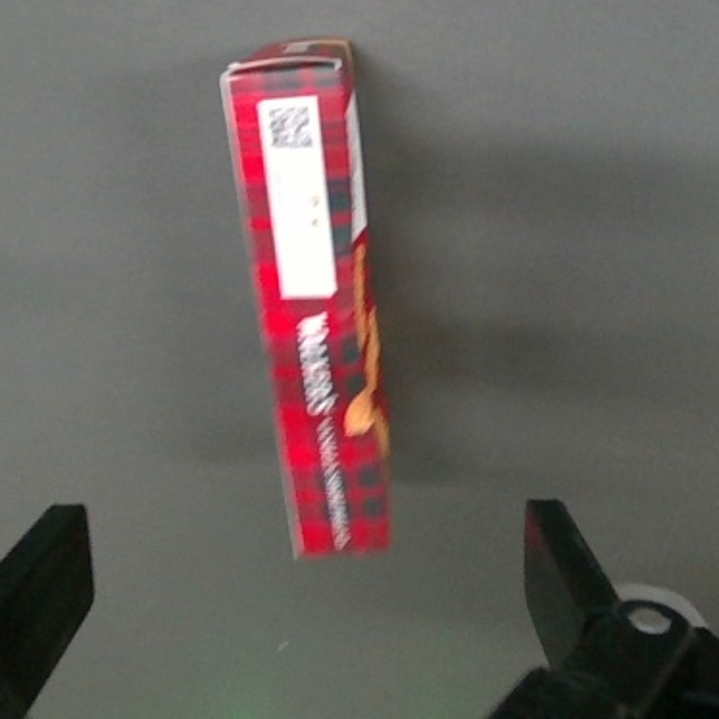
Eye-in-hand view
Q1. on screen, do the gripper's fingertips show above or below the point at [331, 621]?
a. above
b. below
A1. a.

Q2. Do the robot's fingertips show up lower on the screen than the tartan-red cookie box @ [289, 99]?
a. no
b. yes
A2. b.

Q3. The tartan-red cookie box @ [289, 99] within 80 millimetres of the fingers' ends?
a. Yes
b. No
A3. b.

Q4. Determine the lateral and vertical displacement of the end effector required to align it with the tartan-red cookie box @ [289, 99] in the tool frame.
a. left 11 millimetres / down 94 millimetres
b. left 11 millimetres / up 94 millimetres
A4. b.

